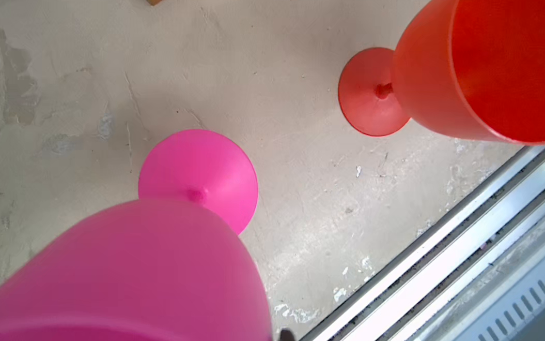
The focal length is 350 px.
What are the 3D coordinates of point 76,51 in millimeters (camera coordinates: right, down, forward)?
(-163, -92, 282)

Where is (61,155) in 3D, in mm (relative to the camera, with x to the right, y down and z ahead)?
(-176, -12, 288)

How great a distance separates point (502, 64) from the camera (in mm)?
202

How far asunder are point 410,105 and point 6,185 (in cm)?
31.3

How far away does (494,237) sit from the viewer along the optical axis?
34.7 centimetres

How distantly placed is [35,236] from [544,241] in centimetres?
46.7

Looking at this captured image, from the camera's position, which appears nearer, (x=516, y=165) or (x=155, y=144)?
(x=155, y=144)

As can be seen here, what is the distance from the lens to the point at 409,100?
190 millimetres

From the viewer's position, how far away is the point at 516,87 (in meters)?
0.194

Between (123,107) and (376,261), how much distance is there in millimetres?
258

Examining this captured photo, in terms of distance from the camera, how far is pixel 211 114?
300 mm

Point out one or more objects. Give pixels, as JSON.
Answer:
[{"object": "pink glass", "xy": [94, 309]}]

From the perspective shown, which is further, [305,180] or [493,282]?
[493,282]

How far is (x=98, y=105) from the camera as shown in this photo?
0.288 m

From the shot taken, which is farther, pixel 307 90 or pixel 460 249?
pixel 460 249

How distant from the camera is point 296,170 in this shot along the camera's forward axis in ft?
1.023

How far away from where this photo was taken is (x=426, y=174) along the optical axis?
1.071ft

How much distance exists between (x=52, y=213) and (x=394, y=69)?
11.23 inches
